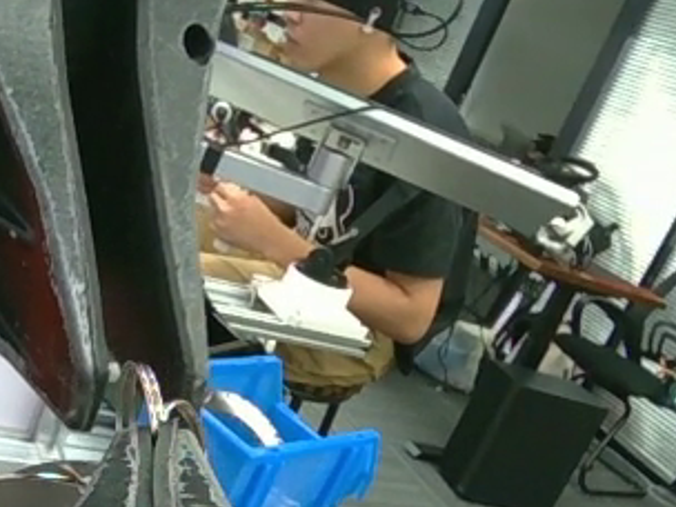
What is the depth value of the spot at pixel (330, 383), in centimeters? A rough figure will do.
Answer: 166 centimeters
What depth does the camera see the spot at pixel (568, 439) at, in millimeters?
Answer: 3476 millimeters
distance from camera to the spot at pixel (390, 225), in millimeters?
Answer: 1619 millimeters
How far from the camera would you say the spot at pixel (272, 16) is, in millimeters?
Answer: 1011 millimeters
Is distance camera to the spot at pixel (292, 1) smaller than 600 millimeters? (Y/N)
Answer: N
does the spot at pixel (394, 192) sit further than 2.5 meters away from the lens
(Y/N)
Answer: N
